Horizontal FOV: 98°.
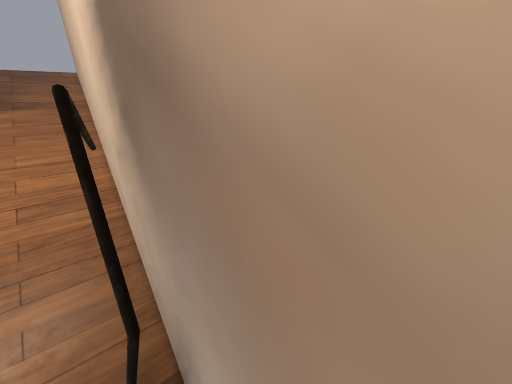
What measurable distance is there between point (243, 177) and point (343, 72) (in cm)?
10.1

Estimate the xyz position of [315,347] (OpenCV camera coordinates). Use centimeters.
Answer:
(4.0, 10.6, 15.1)

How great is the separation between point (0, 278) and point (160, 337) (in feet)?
2.908

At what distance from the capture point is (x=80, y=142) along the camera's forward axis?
17.09 inches

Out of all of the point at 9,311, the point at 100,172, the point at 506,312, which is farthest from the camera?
the point at 100,172

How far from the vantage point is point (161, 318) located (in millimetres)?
1239

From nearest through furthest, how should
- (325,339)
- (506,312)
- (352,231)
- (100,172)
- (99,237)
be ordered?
(506,312), (352,231), (325,339), (99,237), (100,172)

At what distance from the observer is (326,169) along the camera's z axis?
109 millimetres

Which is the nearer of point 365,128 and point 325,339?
point 365,128

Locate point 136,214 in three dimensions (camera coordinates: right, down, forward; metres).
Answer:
(-0.512, 0.096, 0.953)

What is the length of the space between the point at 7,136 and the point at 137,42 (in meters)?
2.320

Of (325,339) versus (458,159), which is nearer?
(458,159)

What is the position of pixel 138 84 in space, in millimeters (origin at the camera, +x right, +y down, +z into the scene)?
(-195, -178, 369)

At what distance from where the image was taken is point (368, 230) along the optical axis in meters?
0.098

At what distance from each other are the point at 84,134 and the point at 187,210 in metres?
0.626

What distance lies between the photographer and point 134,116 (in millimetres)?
463

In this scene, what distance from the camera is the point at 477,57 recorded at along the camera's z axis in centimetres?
6.0

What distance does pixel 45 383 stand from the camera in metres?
0.965

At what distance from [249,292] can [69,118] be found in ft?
1.559

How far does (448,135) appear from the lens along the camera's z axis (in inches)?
2.71

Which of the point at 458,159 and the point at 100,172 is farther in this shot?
the point at 100,172

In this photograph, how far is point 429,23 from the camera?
2.60 inches

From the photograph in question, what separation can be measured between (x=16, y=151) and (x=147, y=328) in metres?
1.694
